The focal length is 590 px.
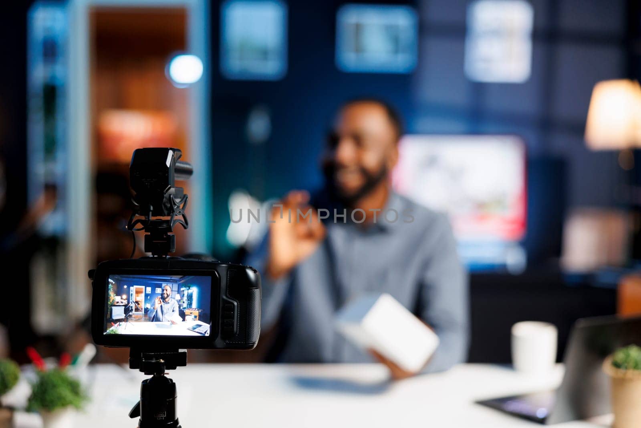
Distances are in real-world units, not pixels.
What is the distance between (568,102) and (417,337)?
136 inches

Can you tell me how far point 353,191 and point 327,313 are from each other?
440mm

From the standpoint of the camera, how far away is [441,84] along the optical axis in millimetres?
4121

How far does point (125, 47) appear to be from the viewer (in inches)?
256

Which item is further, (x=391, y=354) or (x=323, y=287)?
(x=323, y=287)

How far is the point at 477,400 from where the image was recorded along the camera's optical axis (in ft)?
4.00

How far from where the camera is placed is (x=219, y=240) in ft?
13.4

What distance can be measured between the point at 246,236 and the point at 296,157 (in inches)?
25.7

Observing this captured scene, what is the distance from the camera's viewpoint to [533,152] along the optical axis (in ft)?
13.6

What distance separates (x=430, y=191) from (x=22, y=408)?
2.98 meters

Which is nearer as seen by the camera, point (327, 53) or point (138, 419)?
point (138, 419)

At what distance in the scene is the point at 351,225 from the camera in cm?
202

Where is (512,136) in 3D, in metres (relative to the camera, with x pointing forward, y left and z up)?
(3.71, -1.20, 0.49)

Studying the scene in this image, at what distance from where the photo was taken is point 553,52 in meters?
4.14

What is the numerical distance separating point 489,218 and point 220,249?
1.81 metres

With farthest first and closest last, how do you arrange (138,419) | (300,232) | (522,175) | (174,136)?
(174,136), (522,175), (300,232), (138,419)

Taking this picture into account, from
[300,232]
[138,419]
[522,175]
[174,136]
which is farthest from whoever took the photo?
[174,136]

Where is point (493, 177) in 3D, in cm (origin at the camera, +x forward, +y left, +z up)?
(370, -108, 23)

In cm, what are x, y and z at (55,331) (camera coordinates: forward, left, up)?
(405, 182, -81)

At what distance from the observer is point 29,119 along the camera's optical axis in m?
4.09

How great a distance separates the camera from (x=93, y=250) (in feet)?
18.8

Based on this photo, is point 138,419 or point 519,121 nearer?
point 138,419

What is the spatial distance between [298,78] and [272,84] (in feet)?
0.61
